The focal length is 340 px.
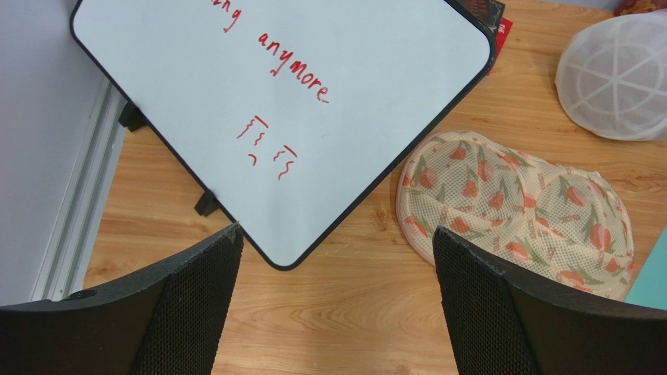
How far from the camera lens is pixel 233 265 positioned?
0.136 metres

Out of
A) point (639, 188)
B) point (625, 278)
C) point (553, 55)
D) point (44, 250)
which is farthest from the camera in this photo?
point (553, 55)

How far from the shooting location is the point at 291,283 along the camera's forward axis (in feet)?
1.247

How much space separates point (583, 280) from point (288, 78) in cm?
40.0

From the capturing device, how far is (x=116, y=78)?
0.377 meters

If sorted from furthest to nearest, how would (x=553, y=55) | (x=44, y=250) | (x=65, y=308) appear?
(x=553, y=55) → (x=44, y=250) → (x=65, y=308)

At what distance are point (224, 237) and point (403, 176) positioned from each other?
320 millimetres

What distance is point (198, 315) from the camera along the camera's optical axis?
0.103 meters

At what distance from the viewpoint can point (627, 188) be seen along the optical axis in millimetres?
479

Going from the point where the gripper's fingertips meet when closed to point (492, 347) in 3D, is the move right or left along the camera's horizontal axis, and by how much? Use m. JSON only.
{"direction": "right", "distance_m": 0.043}

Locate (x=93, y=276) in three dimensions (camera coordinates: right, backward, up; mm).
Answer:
(-263, -360, -92)

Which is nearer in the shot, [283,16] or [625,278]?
[283,16]

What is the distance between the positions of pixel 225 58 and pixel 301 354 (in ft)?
1.051

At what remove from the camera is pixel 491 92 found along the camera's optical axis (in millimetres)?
508

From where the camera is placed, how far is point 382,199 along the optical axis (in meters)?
0.427

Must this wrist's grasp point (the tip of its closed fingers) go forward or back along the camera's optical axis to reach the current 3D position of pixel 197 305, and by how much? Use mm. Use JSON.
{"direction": "back", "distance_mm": 47}

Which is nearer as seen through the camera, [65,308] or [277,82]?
[65,308]

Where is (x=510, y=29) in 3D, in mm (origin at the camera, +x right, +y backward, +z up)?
(286, -556, 268)

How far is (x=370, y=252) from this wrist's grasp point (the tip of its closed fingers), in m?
0.263

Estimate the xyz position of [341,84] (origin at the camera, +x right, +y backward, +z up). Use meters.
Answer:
(0.003, -0.314, 0.099)

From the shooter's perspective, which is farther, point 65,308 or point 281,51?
point 281,51

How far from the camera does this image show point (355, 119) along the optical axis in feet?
1.024

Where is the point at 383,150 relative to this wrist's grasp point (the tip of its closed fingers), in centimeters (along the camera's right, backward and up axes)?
(4.2, -15.7, 5.6)

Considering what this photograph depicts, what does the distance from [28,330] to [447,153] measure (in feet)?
1.345

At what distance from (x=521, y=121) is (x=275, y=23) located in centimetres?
37.6

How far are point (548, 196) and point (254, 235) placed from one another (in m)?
0.350

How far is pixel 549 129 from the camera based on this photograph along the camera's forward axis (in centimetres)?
49.8
